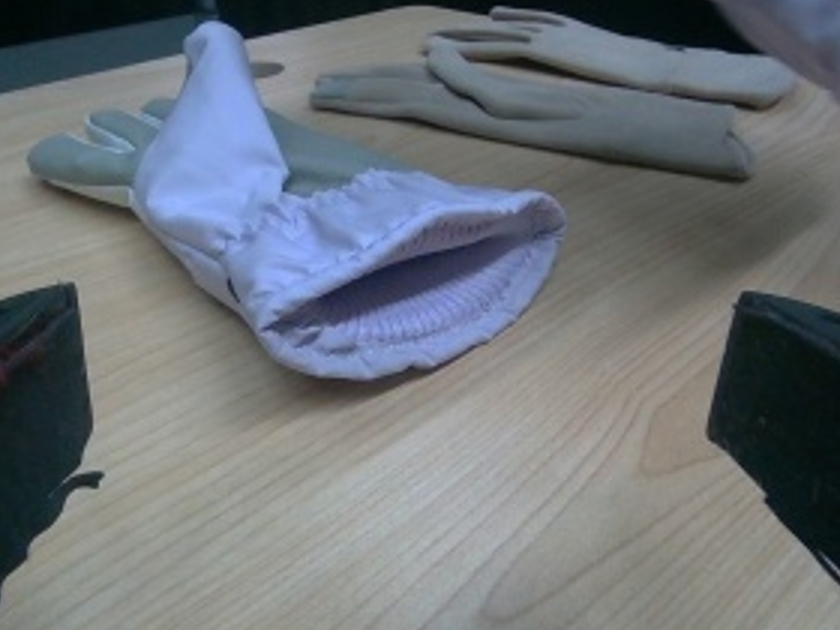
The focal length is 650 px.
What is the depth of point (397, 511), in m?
0.155
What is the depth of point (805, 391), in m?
0.074
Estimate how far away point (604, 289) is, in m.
0.228
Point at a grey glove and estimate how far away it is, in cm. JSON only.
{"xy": [610, 124], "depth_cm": 33.9}
